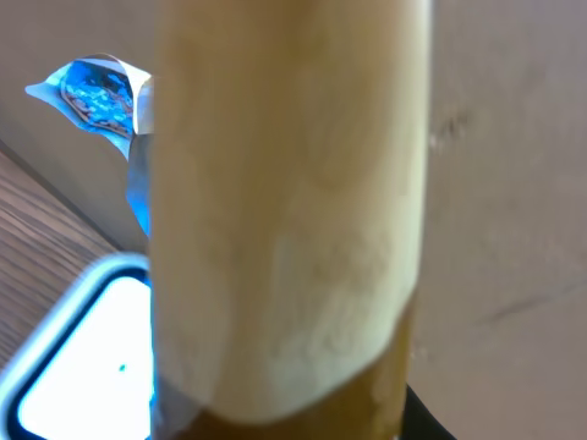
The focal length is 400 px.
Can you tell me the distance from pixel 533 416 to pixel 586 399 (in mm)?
33

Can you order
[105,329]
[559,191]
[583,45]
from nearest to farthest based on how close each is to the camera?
1. [583,45]
2. [559,191]
3. [105,329]

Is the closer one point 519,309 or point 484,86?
point 484,86

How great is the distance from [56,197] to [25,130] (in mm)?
50

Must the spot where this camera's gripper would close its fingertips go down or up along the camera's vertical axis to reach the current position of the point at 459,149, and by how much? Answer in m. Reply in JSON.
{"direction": "up", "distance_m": 0.064}

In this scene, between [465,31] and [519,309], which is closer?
[465,31]

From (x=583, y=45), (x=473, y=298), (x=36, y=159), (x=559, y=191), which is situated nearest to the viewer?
(x=583, y=45)

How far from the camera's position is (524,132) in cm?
15.3

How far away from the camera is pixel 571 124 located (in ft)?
0.476

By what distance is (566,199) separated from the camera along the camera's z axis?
15.9cm

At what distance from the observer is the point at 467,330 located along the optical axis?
21.6 cm

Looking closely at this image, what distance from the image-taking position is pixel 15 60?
0.248 m

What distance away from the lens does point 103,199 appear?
0.939 ft

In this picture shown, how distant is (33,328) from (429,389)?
24.5 cm

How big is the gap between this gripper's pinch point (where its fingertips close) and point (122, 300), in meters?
0.125

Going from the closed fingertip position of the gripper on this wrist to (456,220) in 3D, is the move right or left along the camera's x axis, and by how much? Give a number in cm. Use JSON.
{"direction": "right", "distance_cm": 7.4}

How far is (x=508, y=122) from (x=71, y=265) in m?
0.269

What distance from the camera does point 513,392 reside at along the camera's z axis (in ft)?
0.744

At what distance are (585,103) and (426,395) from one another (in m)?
0.195

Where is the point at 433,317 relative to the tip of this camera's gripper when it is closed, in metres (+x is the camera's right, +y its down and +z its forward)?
(0.076, 0.020, 0.125)

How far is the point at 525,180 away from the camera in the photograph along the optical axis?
162mm

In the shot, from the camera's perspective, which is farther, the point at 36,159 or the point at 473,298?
the point at 36,159

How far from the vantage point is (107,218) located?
0.957ft

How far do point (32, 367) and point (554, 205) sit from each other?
22.9 cm

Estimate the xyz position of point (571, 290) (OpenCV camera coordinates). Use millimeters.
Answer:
(130, 33, 179)

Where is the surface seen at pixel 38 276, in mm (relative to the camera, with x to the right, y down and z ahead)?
(-160, 36, 254)

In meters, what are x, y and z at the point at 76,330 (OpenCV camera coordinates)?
(-0.096, 0.049, 0.178)
